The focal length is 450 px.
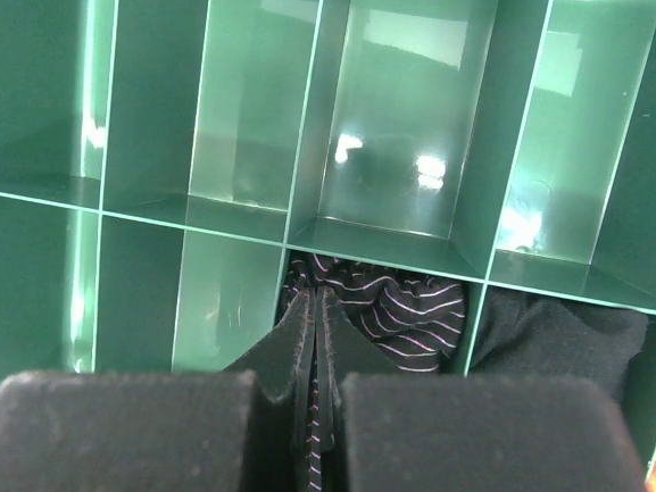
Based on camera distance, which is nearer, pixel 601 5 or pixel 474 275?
pixel 474 275

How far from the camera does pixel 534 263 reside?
0.170 m

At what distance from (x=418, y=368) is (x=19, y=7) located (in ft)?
0.623

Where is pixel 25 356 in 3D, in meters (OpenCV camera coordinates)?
(-0.134, 0.049, 0.194)

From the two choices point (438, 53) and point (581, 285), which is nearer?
point (581, 285)

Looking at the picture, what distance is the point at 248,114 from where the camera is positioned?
19.0 centimetres

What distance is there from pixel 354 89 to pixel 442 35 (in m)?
0.040

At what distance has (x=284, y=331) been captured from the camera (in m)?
0.102

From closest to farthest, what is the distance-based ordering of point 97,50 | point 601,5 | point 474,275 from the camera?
1. point 474,275
2. point 601,5
3. point 97,50

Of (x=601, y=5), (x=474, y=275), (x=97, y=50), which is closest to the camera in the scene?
(x=474, y=275)

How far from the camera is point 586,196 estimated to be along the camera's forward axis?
18.2cm

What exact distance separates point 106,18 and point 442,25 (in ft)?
0.467

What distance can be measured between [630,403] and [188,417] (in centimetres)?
15.5

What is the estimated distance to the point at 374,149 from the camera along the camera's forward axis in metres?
0.187

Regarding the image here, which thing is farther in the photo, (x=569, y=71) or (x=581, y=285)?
(x=569, y=71)

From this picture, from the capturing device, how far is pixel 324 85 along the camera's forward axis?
0.150 meters

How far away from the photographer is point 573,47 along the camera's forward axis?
172 mm

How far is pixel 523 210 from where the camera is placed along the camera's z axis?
18.5 centimetres

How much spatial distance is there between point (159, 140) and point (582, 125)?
0.165 m

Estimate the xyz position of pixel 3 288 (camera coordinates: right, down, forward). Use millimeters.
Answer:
(-130, 17, 175)

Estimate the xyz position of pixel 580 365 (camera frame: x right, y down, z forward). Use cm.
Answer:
(7.1, 3.4, 12.7)

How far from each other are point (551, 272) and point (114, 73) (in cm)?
15.7

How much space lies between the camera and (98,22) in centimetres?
18.9
